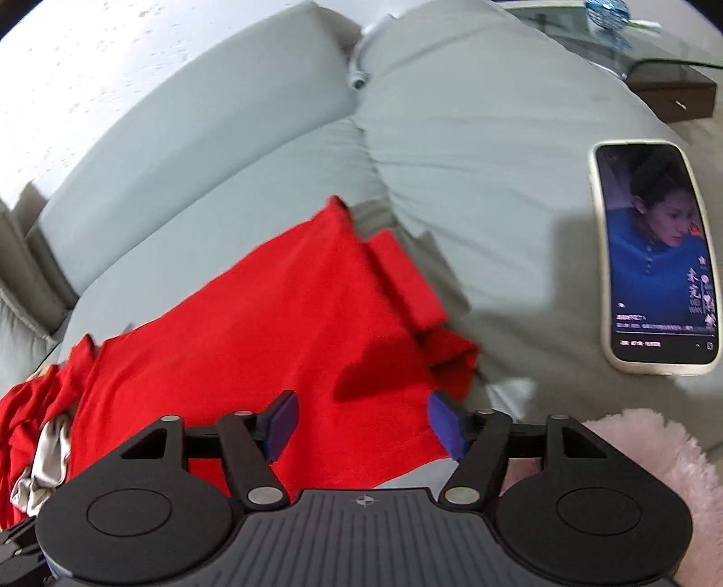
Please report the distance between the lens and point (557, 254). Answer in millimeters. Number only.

184

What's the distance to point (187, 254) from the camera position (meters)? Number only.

0.436

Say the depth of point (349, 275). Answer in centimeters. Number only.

21.4

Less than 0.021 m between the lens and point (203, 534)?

no

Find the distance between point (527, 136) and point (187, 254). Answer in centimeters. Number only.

44.7

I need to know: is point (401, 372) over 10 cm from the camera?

yes

